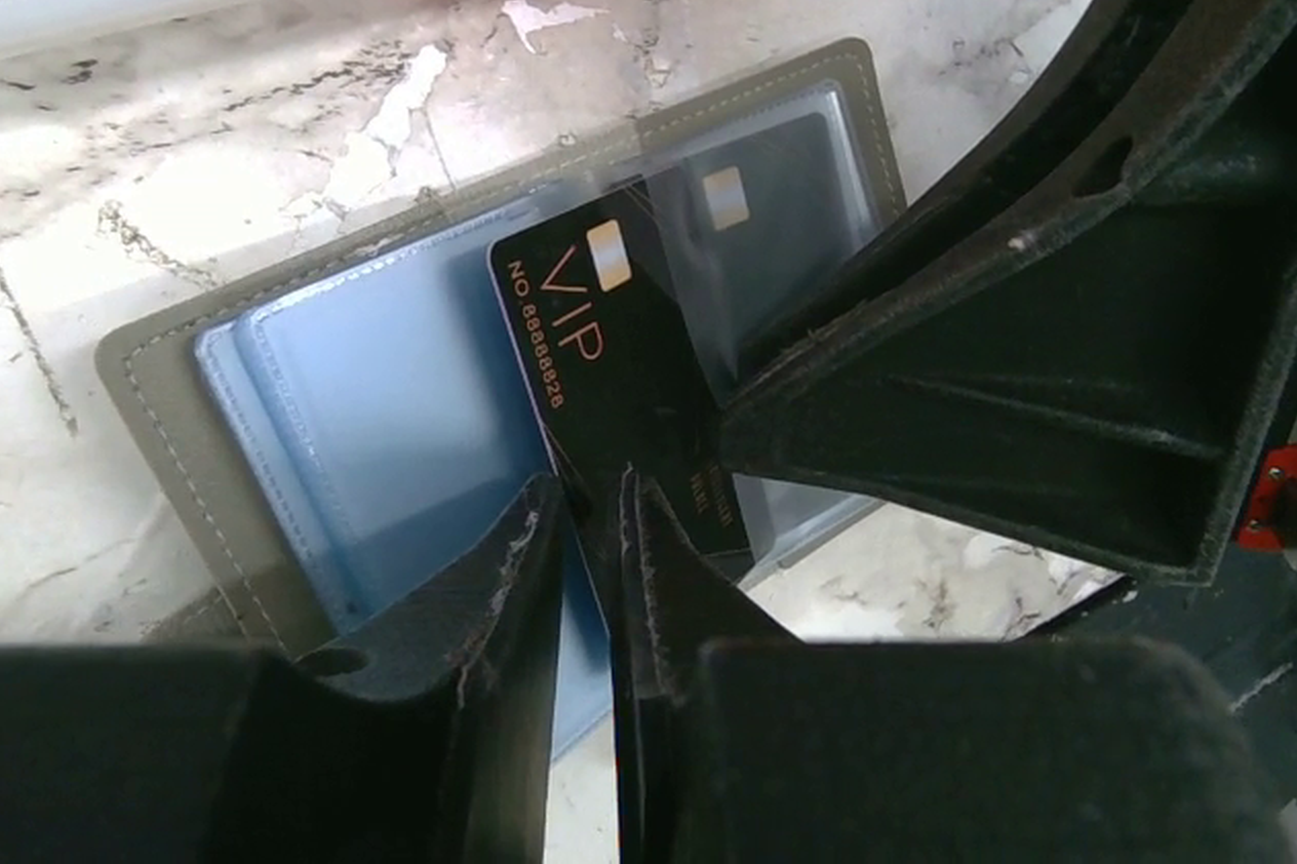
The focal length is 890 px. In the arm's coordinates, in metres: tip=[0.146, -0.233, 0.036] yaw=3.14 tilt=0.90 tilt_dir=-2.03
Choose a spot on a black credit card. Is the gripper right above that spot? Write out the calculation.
Black credit card: at (624, 403)
Where the gripper would land: (533, 470)
Gap right in the picture ~ 0.012 m
Gap up in the picture ~ 0.013 m
Picture right, in the arm's axes = (cos(yaw), sin(yaw)) = (cos(3.14), sin(3.14)) = (-1.000, 0.002)
Picture up, in the arm's axes = (-sin(yaw), cos(yaw)) = (-0.002, -1.000)
Move = gap right * picture right + gap up * picture up = 0.012 * (-1.000, 0.002) + 0.013 * (-0.002, -1.000) = (-0.012, -0.013) m
Goal = tip + move = (0.146, -0.233) + (-0.012, -0.013) = (0.134, -0.246) m
Length of the move = sqrt((-0.012)**2 + (-0.013)**2) = 0.018 m
Lined up (within 0.02 m)? 0.018 < 0.02, so yes
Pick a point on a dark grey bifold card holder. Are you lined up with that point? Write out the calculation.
Dark grey bifold card holder: at (195, 366)
Where the gripper would land: (533, 470)
Gap right in the picture ~ -0.058 m
Gap up in the picture ~ 0.022 m
Picture right, in the arm's axes = (cos(yaw), sin(yaw)) = (cos(3.14), sin(3.14)) = (-1.000, 0.002)
Picture up, in the arm's axes = (-sin(yaw), cos(yaw)) = (-0.002, -1.000)
Move = gap right * picture right + gap up * picture up = -0.058 * (-1.000, 0.002) + 0.022 * (-0.002, -1.000) = (0.058, -0.022) m
Goal = tip + move = (0.146, -0.233) + (0.058, -0.022) = (0.204, -0.255) m
Length of the move = sqrt(0.058**2 + (-0.022)**2) = 0.062 m
Lined up (within 0.02 m)? 0.062 >= 0.02, so no
